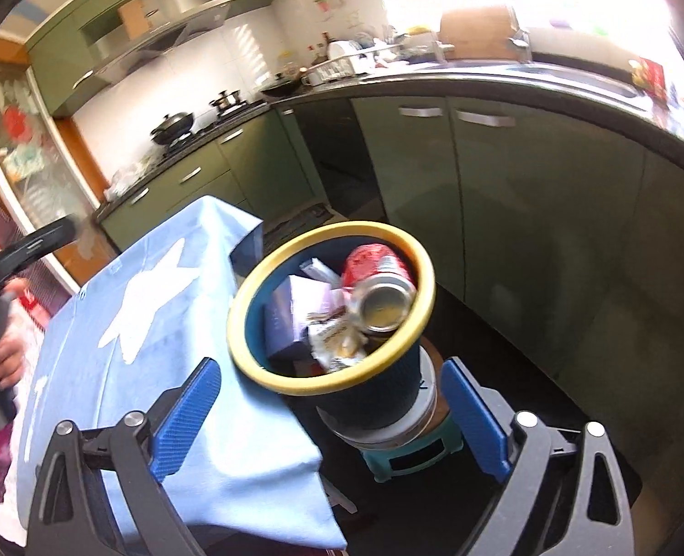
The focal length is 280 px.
The depth of the spot at (x=520, y=330) exceeds that of the red soda can at (x=381, y=289) by 16.1 inches.
Relative to the camera, the purple box at (x=287, y=321) sits at a depth of 11.3 inches.
The red soda can at (x=381, y=289) lies at a distance from the purple box at (x=287, y=321) of about 4.2 inches.
Measured from the camera, the table at (x=150, y=333) is 10.3 inches away.
The z-distance from the camera to the spot at (x=244, y=511) is 5.0 inches.
